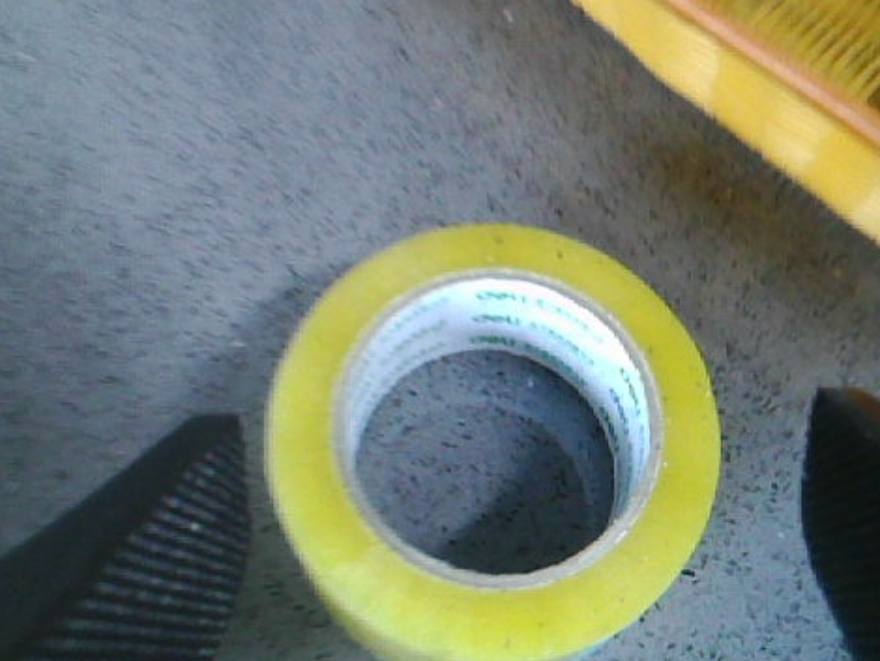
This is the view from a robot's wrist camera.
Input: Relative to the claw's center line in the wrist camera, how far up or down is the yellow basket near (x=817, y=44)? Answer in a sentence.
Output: On the wrist cam picture, the yellow basket near (x=817, y=44) is away from where the fingers aim, vertically, by 1.4 cm up.
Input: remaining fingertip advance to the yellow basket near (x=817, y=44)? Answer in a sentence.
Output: The gripper's remaining advance to be level with the yellow basket near (x=817, y=44) is 26.0 cm.
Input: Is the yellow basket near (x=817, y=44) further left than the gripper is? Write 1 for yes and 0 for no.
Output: 0
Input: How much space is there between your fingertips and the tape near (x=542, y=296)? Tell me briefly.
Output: The tape near (x=542, y=296) sits 13.2 cm from the gripper's fingertips.
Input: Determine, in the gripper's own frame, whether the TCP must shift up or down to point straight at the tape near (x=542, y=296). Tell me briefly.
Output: Move the gripper down.
